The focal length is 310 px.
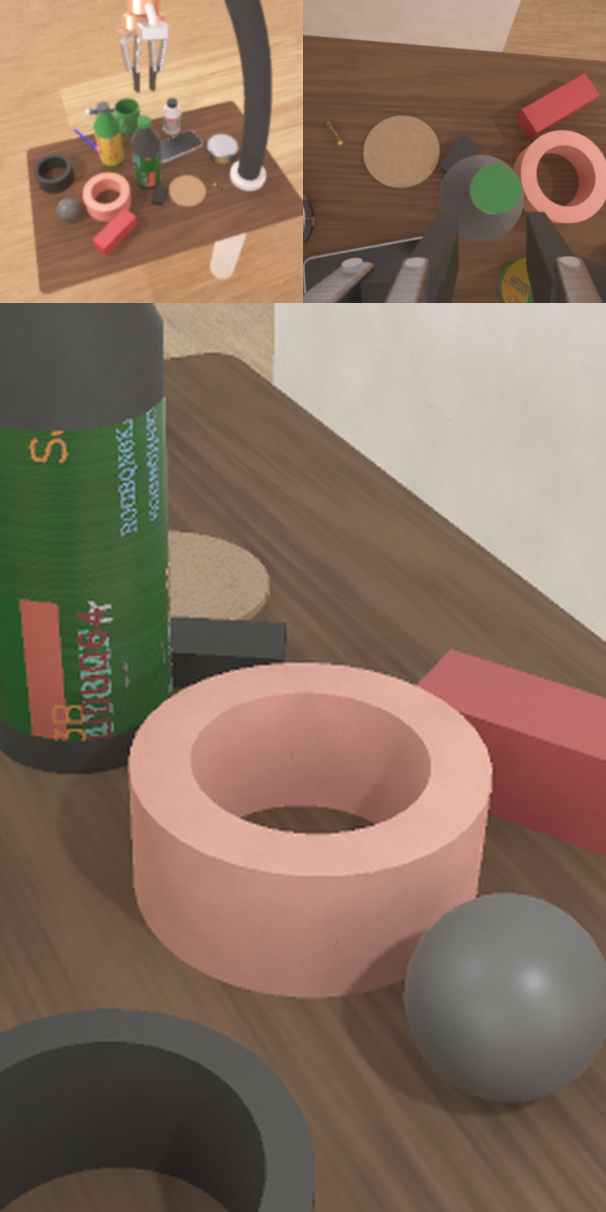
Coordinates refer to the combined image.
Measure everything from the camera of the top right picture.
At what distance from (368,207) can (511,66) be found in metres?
0.273

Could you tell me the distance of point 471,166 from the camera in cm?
23.3

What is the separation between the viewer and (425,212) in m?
0.397

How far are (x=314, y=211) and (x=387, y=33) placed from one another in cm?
66.0

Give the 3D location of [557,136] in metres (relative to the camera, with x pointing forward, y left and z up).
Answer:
(0.376, -0.129, 0.018)

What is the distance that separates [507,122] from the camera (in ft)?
1.403

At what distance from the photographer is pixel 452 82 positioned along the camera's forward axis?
43.7 cm

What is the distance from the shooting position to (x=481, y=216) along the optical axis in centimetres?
21.1

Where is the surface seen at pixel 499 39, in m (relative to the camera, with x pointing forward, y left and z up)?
(0.929, -0.136, 0.337)

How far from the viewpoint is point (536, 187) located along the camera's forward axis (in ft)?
1.183

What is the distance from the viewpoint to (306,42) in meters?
0.440

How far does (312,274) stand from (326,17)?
0.700 metres

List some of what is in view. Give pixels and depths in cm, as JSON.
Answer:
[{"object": "coaster", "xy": [401, 152], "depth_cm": 40.8}, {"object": "bolt", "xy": [335, 134], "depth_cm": 40.8}, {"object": "block", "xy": [459, 152], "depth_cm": 39.9}, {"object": "bottle", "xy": [485, 194], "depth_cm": 18.4}]

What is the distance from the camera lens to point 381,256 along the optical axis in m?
0.376
